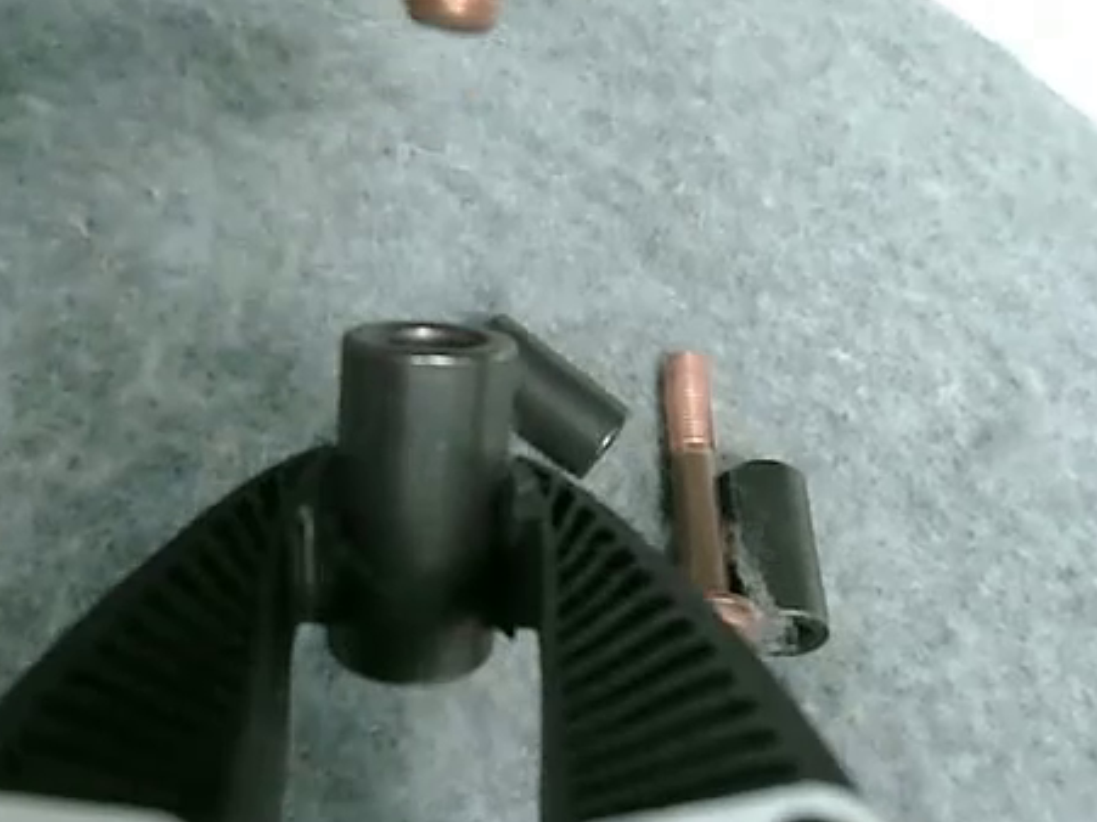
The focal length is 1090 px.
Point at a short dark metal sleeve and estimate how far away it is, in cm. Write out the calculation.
Location: (767, 504)
Endpoints: (757, 460), (795, 653)
Size in pixels = √((795 - 757)² + (653 - 460)²) = 197 px
Actual size ≈ 3.6 cm
Distance = focal length · actual size / size in pixels = 1090 · 3.6 / 197 = 19.9 cm
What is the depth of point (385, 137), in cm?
26.7
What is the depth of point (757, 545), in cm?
20.5
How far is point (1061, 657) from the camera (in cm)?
22.8
